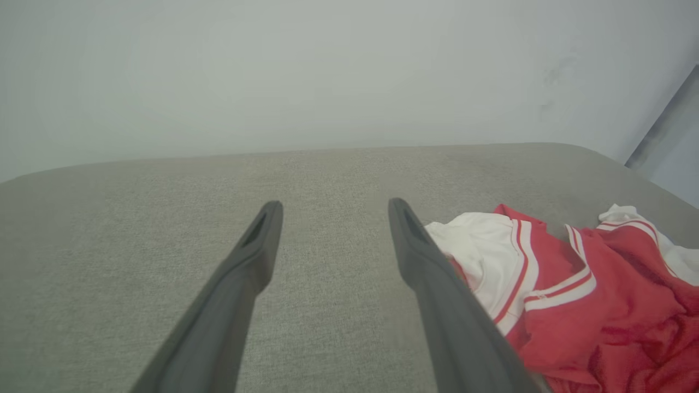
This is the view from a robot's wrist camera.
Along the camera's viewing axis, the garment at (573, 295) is 0.195 m out.
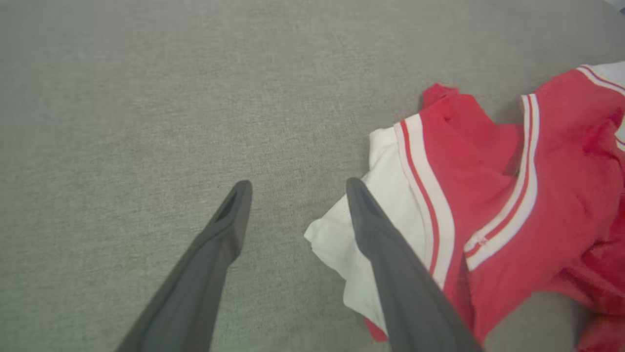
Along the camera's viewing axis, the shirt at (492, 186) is 0.156 m out.
